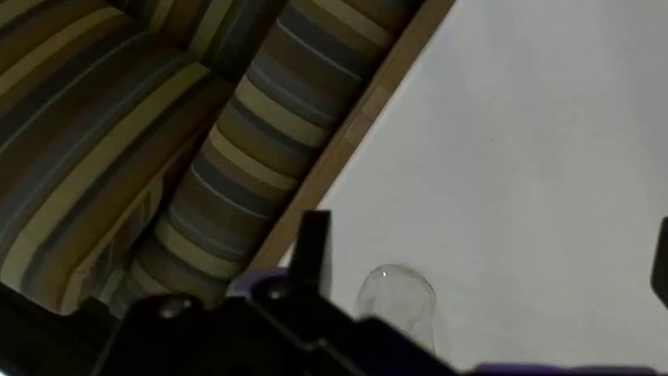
[request] Say which is more distant from the camera: pixel (200, 40) or pixel (643, 326).
[A] pixel (200, 40) [B] pixel (643, 326)
[reply] A
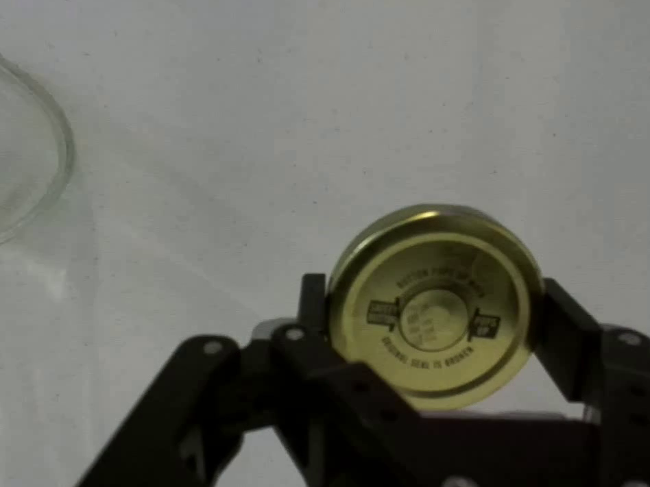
[request] Say which is more distant from the camera: pixel (553, 366) or pixel (315, 96).
[A] pixel (315, 96) [B] pixel (553, 366)
[reply] A
